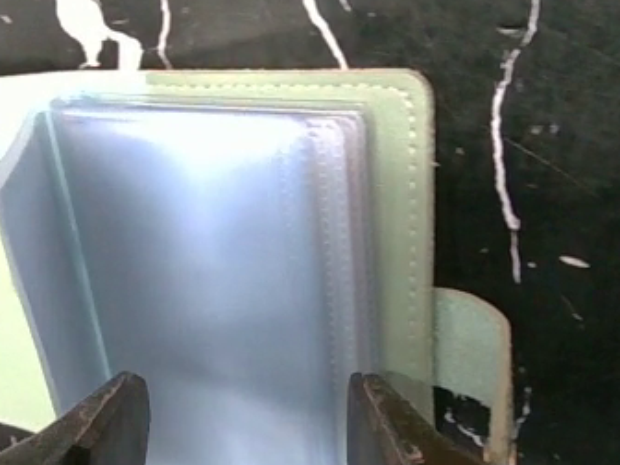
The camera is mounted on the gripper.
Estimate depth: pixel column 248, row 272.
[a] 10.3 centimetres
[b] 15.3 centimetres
[b] 15.3 centimetres
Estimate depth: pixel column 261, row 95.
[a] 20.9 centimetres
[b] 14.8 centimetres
[b] 14.8 centimetres
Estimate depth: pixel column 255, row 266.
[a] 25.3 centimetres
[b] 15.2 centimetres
[b] 15.2 centimetres
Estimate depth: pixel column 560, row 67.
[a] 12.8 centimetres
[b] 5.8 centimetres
[a] 12.8 centimetres
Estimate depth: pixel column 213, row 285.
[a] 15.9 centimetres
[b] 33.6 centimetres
[a] 15.9 centimetres
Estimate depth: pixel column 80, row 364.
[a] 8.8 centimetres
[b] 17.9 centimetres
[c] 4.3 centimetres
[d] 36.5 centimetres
[b] 17.9 centimetres
